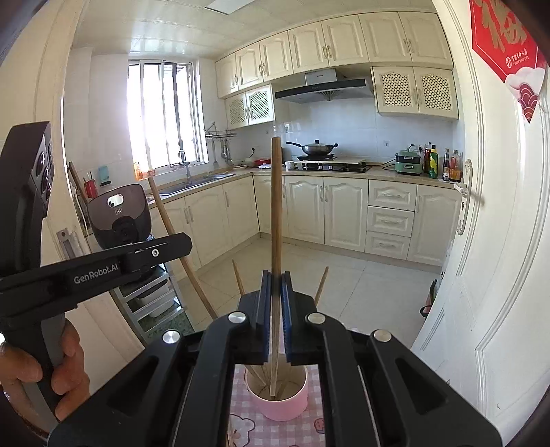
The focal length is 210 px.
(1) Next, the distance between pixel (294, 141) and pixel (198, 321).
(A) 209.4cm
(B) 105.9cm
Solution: A
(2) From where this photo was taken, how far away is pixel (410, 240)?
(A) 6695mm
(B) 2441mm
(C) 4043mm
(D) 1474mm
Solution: D
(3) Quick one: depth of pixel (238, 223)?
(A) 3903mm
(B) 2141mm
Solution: B
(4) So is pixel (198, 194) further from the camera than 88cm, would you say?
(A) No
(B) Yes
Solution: B
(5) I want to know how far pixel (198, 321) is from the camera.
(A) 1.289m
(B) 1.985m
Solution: A
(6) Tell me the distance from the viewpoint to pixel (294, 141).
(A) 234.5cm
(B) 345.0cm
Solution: A
